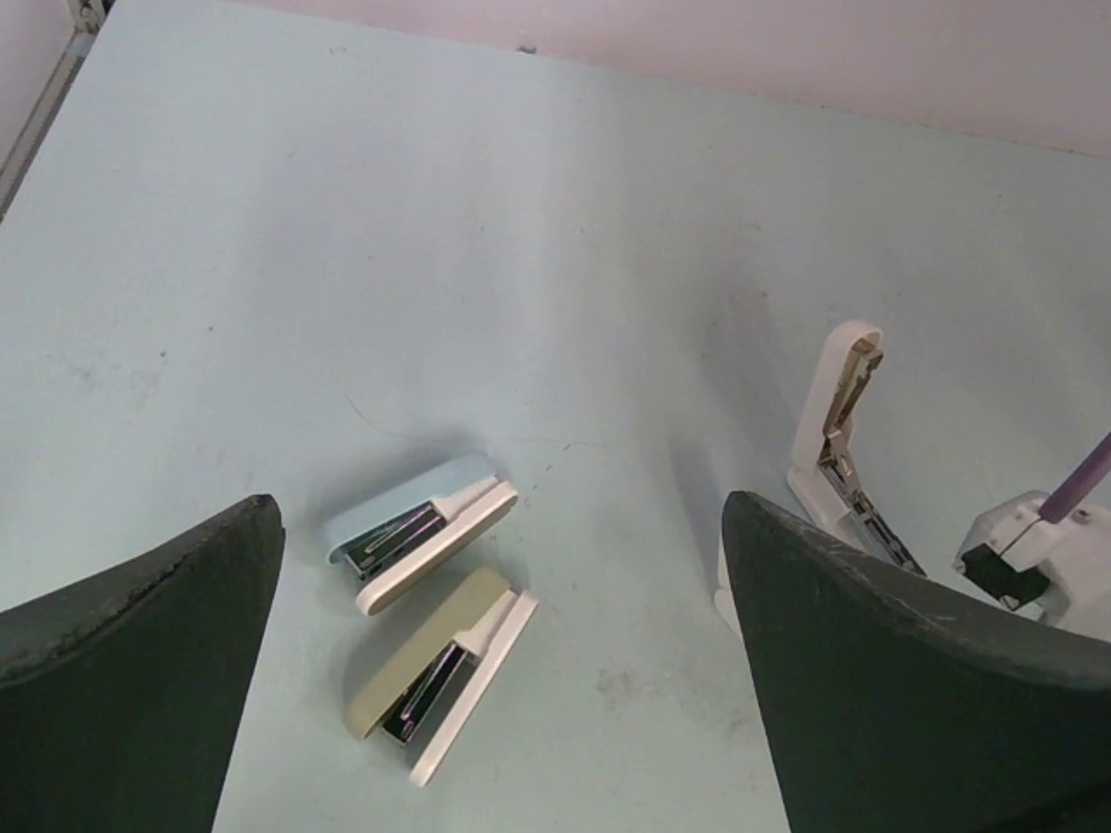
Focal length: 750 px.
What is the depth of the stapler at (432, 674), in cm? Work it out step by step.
Physical size ≈ 9.1 cm
Edges: (392, 736), (499, 575)
Size in the image = √((499 - 392)² + (736 - 575)²) = 193 px
Distance = focal length · physical size / size in the image = 750 · 9.1 / 193 = 35.4 cm
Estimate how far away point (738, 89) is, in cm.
68.9
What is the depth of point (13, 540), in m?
0.375
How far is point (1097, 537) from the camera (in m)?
0.258
